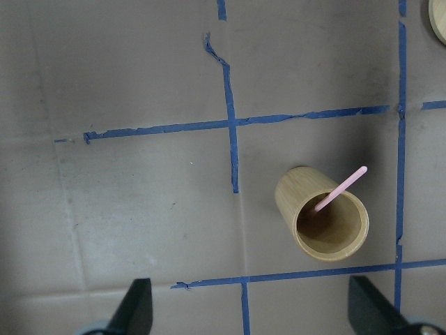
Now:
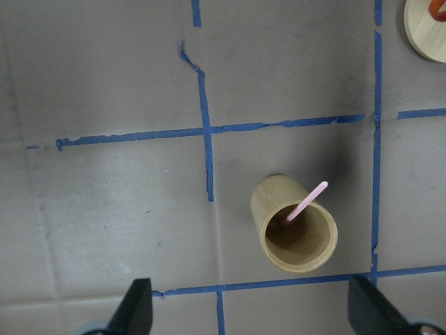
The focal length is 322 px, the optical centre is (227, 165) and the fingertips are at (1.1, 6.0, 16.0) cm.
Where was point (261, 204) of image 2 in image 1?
[290, 194]
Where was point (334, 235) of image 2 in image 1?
[366, 223]
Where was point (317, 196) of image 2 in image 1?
[351, 184]
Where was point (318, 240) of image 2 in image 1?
[347, 229]
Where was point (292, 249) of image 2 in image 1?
[320, 239]
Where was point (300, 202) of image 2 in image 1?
[332, 190]
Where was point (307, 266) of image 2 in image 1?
[338, 255]
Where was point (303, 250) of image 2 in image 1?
[332, 240]
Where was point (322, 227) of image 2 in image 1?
[351, 216]
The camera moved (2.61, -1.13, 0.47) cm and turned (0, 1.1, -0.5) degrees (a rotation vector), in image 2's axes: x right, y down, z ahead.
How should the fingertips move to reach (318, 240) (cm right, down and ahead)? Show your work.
In image 1: (347, 229)
Lens distortion: small
Without the rotation = (347, 229) rotated by (0, -1.1, 0.5) degrees = (339, 230)
Shift in x = 339 − 318 = 21 px
Pixels from centre = 339 − 227 = 112 px
Depth = (focal length × move right − pixels from centre × move ahead) ÷ shift = (322 × 2.61 − 112 × 0.47) ÷ 21 = (840.42 − 52.64) ÷ 21 = 787.78 ÷ 21 = 37.5 cm
Right of the camera = (x − centre x) × depth ÷ focal length = (318 − 227) × 37.5 ÷ 322 = 10.6 cm
Down from the camera = (y − centre y) × depth ÷ focal length = (240 − 165) × 37.5 ÷ 322 = 8.7 cm
From the fingertips = (right, down, depth) − fingertips = (10.6, 8.7, 37.5) − (1.1, 6.0, 16.0) = (9.5, 2.7, 21.5) cm
Would the fingertips close on that exact spot? no
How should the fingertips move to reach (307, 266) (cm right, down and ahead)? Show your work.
In image 1: (338, 255)
Lens distortion: small
Without the rotation = (338, 255) rotated by (0, -1.1, 0.5) degrees = (330, 255)
Shift in x = 330 − 307 = 23 px
Pixels from centre = 330 − 227 = 103 px
Depth = (focal length × move right − pixels from centre × move ahead) ÷ shift = (322 × 2.61 − 103 × 0.47) ÷ 23 = (840.42 − 48.41) ÷ 23 = 792.01 ÷ 23 = 34.4 cm
Right of the camera = (x − centre x) × depth ÷ focal length = (307 − 227) × 34.4 ÷ 322 = 8.5 cm
Down from the camera = (y − centre y) × depth ÷ focal length = (266 − 165) × 34.4 ÷ 322 = 10.8 cm
From the fingertips = (right, down, depth) − fingertips = (8.5, 10.8, 34.4) − (1.1, 6.0, 16.0) = (7.4, 4.8, 18.4) cm
Would the fingertips close on that exact spot? no
